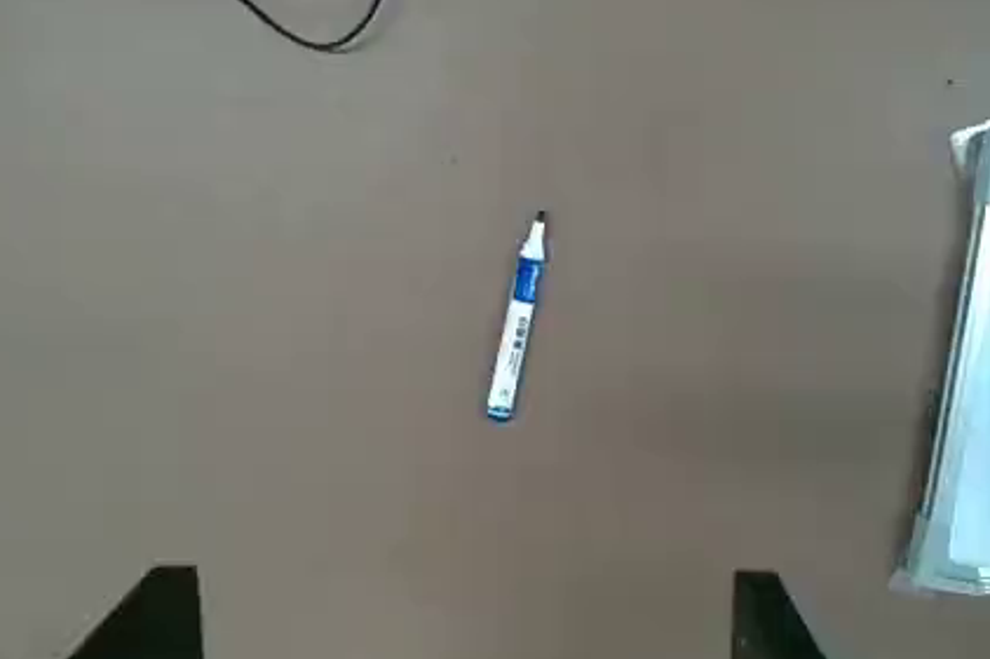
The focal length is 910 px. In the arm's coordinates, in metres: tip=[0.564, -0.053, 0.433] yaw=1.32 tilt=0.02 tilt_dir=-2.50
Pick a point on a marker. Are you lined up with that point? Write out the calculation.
Marker: pixel (533, 254)
Spot straight below the gripper: (529, 294)
Offset right in the picture ≈ 0.002 m
Offset up in the picture ≈ 0.025 m
Picture right, in the arm's axes = (cos(yaw), sin(yaw)) = (cos(1.32), sin(1.32)) = (0.248, 0.969)
Picture up, in the arm's axes = (-sin(yaw), cos(yaw)) = (-0.969, 0.248)
Move = offset right * picture right + offset up * picture up = 0.002 * (0.248, 0.969) + 0.025 * (-0.969, 0.248) = (-0.024, 0.008) m
Target = tip + move = (0.564, -0.053) + (-0.024, 0.008) = (0.540, -0.045) m
Distance to move = sqrt((-0.024)^2 + 0.008^2) = 0.025 m
Lined up (within 0.02 m)? 0.025 >= 0.02, so no
